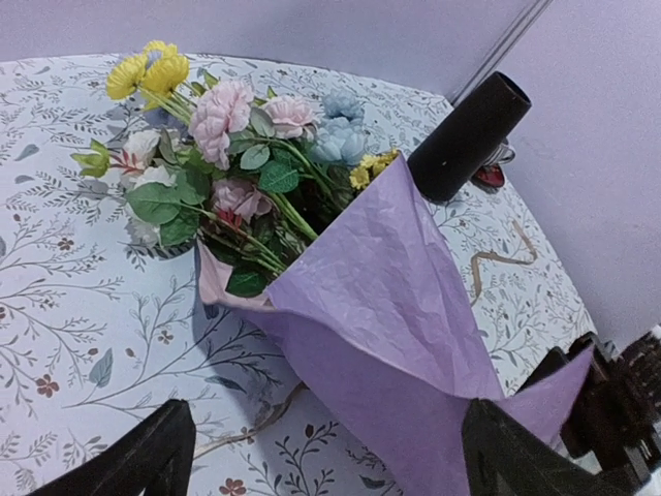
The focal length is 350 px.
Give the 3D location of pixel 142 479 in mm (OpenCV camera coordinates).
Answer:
(-44, 56, 62)

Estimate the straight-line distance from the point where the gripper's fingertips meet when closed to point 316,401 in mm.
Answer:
212

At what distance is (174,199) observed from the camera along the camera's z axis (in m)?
0.278

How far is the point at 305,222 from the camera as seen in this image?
0.319 meters

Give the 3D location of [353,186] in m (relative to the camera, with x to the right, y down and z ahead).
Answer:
(0.025, -0.055, 0.339)

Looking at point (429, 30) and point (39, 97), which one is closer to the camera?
point (39, 97)

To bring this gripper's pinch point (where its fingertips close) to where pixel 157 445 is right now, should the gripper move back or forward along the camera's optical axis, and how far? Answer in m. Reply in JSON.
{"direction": "back", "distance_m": 0.023}

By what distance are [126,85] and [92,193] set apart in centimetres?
11.1

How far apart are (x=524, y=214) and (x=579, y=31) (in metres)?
0.465

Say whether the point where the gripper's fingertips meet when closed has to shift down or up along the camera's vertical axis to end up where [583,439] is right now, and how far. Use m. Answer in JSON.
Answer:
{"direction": "down", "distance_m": 0.076}

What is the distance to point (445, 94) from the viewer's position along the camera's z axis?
0.843 meters

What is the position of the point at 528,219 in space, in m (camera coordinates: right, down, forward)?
(0.436, -0.052, 0.679)

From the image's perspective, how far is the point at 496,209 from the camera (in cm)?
62.8

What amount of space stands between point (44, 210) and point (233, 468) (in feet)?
0.935

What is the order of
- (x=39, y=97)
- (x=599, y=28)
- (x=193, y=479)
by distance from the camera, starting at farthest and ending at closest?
(x=599, y=28)
(x=39, y=97)
(x=193, y=479)

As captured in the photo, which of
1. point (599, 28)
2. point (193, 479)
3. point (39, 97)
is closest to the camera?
point (193, 479)

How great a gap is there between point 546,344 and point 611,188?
403 millimetres

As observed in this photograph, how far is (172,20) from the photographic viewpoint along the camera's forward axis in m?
0.413

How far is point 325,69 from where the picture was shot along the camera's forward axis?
0.631m

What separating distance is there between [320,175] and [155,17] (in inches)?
14.47

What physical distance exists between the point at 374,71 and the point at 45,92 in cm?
61.2

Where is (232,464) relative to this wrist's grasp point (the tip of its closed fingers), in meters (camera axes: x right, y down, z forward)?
(-0.073, 0.118, 0.134)

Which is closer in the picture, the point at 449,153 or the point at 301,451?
the point at 301,451

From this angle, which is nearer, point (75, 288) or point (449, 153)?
point (75, 288)

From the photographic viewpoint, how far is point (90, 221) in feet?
0.912

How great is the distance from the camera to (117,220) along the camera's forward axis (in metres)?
0.292

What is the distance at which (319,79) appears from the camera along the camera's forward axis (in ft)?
1.963
